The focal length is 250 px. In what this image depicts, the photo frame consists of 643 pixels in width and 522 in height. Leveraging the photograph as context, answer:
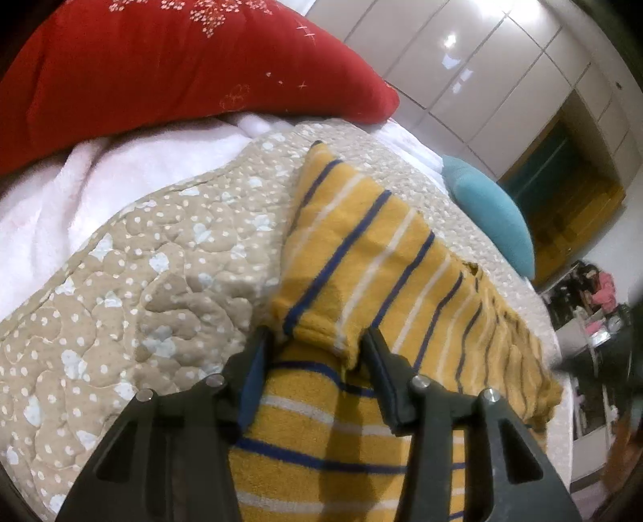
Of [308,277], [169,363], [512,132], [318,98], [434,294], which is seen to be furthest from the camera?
[512,132]

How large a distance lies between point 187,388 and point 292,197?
14.4 cm

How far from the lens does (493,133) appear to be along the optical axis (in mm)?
1415

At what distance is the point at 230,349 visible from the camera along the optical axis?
96 millimetres

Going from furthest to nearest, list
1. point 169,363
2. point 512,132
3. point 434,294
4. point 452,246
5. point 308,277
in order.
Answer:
1. point 512,132
2. point 452,246
3. point 434,294
4. point 308,277
5. point 169,363

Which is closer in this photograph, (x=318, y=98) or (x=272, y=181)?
(x=272, y=181)

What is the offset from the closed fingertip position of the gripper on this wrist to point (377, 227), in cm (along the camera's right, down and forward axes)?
(3.4, -5.9, 1.1)

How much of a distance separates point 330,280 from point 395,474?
101 millimetres

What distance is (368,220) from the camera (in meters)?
0.142

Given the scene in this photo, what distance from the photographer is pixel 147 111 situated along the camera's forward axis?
12.6cm

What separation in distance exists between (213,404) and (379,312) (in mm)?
93

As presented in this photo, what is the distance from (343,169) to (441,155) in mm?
2039

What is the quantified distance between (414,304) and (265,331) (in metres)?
0.092

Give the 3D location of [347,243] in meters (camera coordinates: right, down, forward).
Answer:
(0.015, -0.013, 0.131)

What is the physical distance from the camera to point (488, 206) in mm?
561

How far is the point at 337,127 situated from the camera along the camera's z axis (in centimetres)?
35.6

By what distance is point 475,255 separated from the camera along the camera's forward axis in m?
0.383

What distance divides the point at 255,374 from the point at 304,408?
22mm

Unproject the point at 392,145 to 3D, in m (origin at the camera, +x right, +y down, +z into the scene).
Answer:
(0.214, -0.363, 0.645)

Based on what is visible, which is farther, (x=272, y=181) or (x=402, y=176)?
(x=402, y=176)

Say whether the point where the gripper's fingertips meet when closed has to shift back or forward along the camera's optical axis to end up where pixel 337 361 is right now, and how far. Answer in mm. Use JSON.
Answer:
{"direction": "back", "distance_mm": 31}

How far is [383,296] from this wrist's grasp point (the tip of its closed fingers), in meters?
0.040

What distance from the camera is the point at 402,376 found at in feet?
0.261

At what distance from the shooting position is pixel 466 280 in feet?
0.549

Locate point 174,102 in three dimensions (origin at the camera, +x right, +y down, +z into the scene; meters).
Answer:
(-0.118, -0.134, 0.140)

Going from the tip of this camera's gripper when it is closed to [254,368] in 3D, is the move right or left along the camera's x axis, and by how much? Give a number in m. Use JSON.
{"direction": "left", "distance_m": 0.024}

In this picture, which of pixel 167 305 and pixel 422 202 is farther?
pixel 422 202
